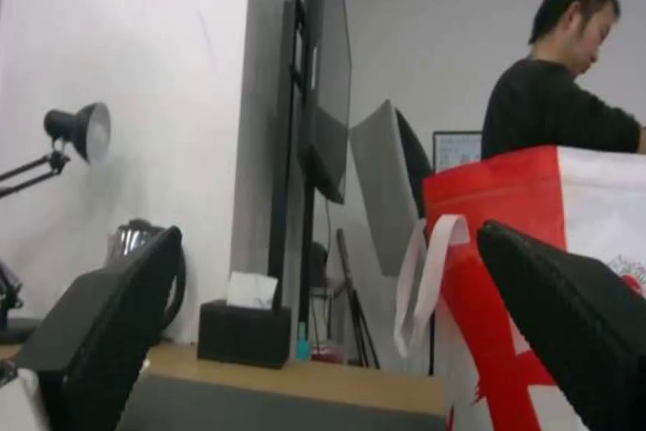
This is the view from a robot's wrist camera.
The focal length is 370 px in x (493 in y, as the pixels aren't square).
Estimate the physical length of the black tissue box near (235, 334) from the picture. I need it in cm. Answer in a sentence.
The overall length of the black tissue box near (235, 334) works out to 21 cm.
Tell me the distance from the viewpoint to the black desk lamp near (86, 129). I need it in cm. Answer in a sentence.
The camera is separated from the black desk lamp near (86, 129) by 84 cm.
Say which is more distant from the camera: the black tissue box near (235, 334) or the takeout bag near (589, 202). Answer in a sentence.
Between the black tissue box near (235, 334) and the takeout bag near (589, 202), the greater distance from the camera belongs to the black tissue box.
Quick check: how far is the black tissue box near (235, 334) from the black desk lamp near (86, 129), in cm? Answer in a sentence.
Taking depth into account, the black tissue box near (235, 334) and the black desk lamp near (86, 129) are 49 cm apart.
